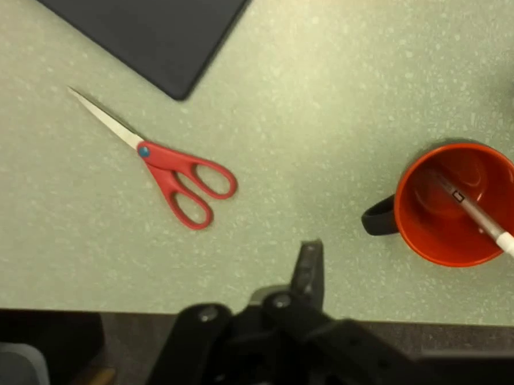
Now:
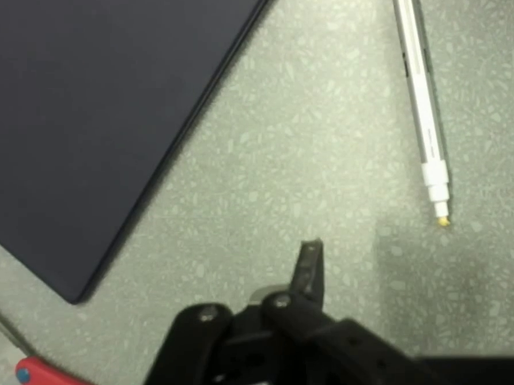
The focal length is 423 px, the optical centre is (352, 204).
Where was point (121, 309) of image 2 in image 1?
[215, 103]
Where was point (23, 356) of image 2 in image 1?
[141, 139]
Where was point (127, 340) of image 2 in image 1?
[221, 124]
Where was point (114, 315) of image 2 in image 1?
[210, 107]
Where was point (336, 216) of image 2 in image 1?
[371, 33]
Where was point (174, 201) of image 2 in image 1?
[255, 23]
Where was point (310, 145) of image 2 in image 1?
out of view
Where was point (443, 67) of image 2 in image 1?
out of view
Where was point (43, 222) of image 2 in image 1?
[151, 39]
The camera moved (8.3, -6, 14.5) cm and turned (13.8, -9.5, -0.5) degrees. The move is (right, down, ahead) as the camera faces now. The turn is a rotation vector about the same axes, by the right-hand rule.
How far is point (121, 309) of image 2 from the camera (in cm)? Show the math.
Match in image 1: (215, 103)
Lens distortion: small
Corrected for the turn = (215, 103) rotated by (-13.8, 9.5, 0.5) degrees = (292, 208)
Parallax in x = 292 - 121 = 171 px
Pixels from centre = 292 - 352 = -60 px
Depth = (focal length * move right - pixels from centre * move ahead) / parallax = (423 * 8.3 - (-60) * 14.5) / 171 = (3510.9 - (-870)) / 171 = 4380.9 / 171 = 25.6 cm
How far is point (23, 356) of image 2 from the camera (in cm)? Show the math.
Match in image 1: (141, 139)
Lens distortion: small
Corrected for the turn = (141, 139) rotated by (-13.8, 9.5, 0.5) degrees = (224, 241)
Parallax in x = 224 - 23 = 201 px
Pixels from centre = 224 - 352 = -128 px
Depth = (focal length * move right - pixels from centre * move ahead) / parallax = (423 * 8.3 - (-128) * 14.5) / 201 = (3510.9 - (-1856)) / 201 = 5366.9 / 201 = 26.7 cm
